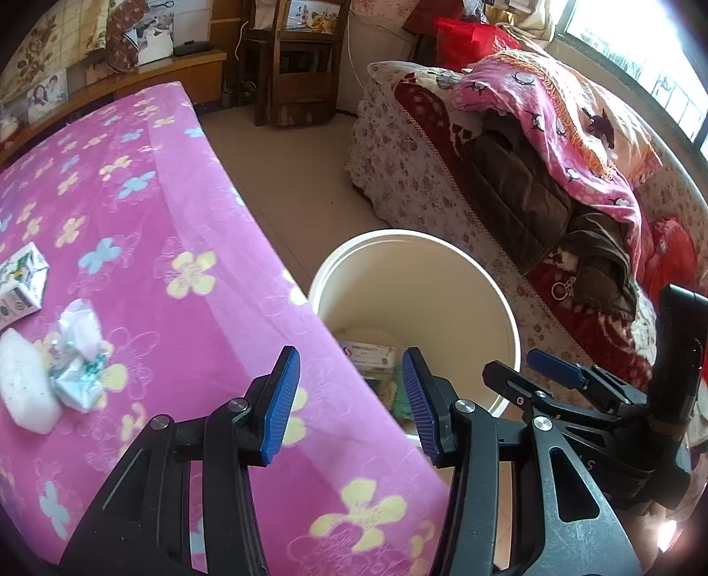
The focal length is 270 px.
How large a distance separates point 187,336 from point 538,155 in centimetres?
60.3

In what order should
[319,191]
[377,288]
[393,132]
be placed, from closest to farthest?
[377,288]
[393,132]
[319,191]

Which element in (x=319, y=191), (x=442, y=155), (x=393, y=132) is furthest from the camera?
(x=319, y=191)

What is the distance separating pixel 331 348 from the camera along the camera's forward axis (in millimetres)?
158

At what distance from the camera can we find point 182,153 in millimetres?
231

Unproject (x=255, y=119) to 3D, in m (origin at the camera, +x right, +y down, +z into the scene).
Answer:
(-0.471, -0.848, 1.110)

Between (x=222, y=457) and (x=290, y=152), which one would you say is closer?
(x=222, y=457)

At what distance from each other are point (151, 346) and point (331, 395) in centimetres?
11.0

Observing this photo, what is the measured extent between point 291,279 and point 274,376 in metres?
0.092

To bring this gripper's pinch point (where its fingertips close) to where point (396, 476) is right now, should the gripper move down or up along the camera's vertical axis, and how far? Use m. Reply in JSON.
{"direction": "down", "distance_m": 0.066}

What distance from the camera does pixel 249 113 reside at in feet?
3.941

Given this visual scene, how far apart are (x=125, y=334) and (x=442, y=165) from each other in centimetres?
63.0

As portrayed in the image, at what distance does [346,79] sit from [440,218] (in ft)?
3.573

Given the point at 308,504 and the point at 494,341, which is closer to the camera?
the point at 308,504

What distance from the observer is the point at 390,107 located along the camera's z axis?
611mm

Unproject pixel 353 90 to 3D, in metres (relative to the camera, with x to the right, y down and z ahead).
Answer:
(0.015, -1.085, 1.197)

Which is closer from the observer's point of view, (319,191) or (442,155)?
(442,155)

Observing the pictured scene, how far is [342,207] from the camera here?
892mm

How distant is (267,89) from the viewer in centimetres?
96.4

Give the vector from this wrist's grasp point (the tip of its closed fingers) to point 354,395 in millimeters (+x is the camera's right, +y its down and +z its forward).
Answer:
(2, 24, 13)

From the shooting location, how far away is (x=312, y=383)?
0.142 m

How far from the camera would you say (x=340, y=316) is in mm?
445

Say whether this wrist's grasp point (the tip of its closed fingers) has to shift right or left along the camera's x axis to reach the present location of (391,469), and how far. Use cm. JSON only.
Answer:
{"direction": "right", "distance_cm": 2.2}

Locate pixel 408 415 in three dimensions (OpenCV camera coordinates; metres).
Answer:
(0.092, 0.201, 0.396)

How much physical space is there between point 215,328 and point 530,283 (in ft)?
1.766

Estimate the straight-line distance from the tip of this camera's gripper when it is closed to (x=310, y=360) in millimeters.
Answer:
29

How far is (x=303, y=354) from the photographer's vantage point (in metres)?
0.150
